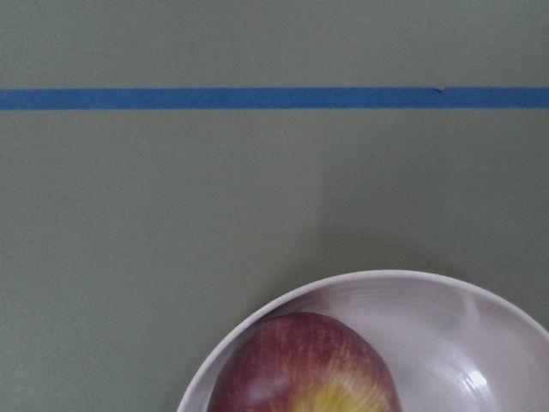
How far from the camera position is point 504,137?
0.633ft

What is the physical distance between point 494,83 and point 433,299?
107mm

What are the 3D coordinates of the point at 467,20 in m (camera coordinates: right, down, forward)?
(0.092, -0.089, 0.189)

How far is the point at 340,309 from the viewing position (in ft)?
0.613

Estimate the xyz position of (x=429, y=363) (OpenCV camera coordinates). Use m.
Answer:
(0.075, 0.076, 0.193)

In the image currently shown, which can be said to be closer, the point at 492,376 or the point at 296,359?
the point at 296,359

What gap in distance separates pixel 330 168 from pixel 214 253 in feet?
0.236

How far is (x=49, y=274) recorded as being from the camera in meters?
0.202

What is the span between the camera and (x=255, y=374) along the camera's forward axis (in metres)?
0.147

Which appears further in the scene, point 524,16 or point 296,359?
point 524,16

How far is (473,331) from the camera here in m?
0.186

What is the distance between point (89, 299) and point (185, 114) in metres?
0.106

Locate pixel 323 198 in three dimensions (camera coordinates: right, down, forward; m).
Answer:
(0.024, -0.004, 0.197)

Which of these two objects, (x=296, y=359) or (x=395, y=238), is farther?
(x=395, y=238)

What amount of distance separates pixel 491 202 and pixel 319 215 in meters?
0.084

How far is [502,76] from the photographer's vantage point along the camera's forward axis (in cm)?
19.1

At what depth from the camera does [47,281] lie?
203 mm

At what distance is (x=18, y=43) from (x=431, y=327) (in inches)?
9.51

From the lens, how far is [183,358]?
205 mm

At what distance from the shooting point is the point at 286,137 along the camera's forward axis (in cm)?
19.5

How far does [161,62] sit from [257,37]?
0.048 m
